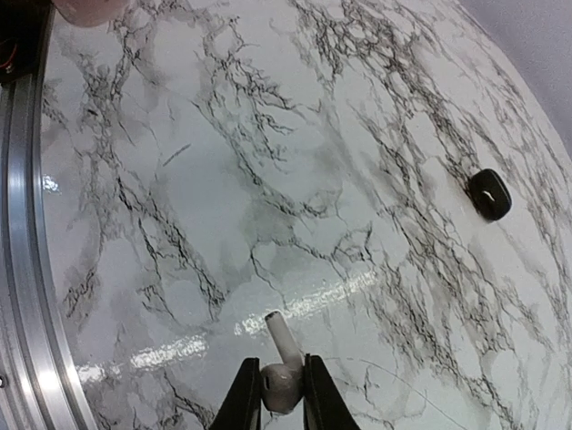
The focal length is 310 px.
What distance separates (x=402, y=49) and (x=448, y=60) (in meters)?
0.083

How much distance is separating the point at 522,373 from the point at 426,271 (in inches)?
6.78

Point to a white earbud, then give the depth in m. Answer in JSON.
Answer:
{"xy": [280, 349], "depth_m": 0.097}

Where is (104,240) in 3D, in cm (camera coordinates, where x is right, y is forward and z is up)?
(-13.4, 20.5, -1.9)

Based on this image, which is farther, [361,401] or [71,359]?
[361,401]

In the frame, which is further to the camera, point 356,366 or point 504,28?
point 504,28

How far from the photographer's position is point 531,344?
0.247 metres

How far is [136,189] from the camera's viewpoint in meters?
0.222

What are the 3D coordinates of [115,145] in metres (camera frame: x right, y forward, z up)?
(-0.141, 0.231, 0.058)

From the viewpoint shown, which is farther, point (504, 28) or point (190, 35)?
point (504, 28)

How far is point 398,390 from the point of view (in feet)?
0.688

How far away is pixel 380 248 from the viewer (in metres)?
0.247

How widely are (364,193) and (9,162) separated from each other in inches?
12.72

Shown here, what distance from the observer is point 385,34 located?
35.2cm

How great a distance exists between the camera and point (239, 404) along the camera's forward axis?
0.067 meters

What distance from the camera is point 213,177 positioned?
23.8cm

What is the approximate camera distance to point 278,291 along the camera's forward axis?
0.219 m

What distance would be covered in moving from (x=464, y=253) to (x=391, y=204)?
0.089 meters
